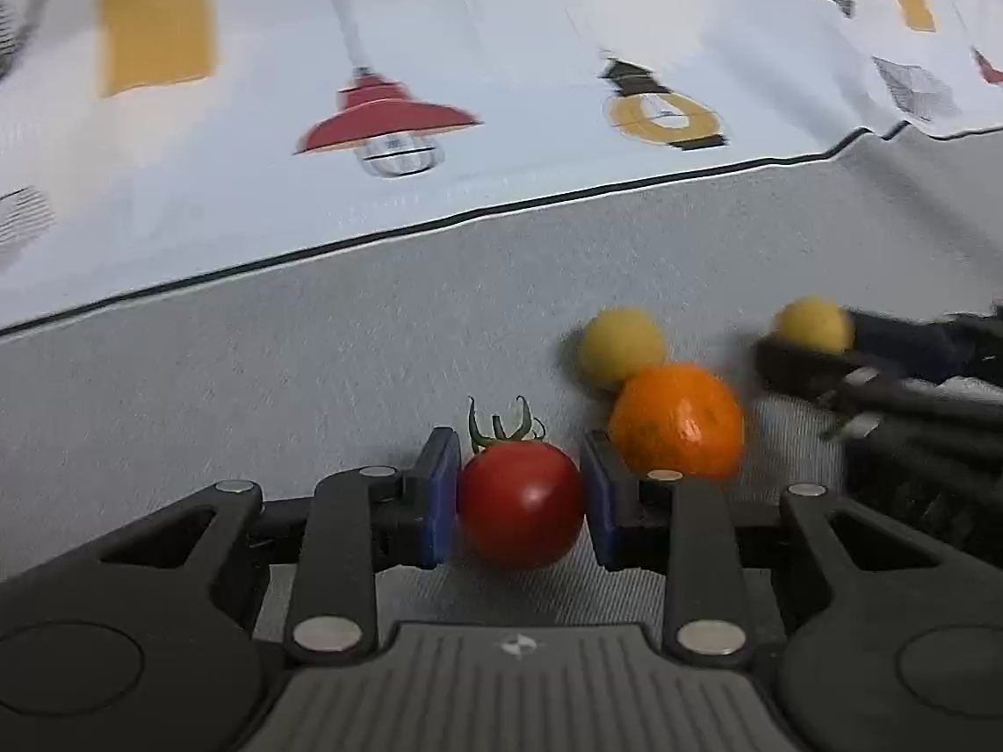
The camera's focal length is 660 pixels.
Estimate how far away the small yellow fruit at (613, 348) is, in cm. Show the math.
True size ≈ 2.8 cm
Endpoints: (577, 370), (655, 323)
Size in the image = √((655 - 577)² + (370 - 323)²) = 91 px
Distance from the camera = focal length × true size / size in the image = 660 × 2.8 / 91 = 20.3 cm
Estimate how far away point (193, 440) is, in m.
0.167
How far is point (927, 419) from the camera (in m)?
0.133
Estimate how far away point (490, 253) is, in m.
0.235
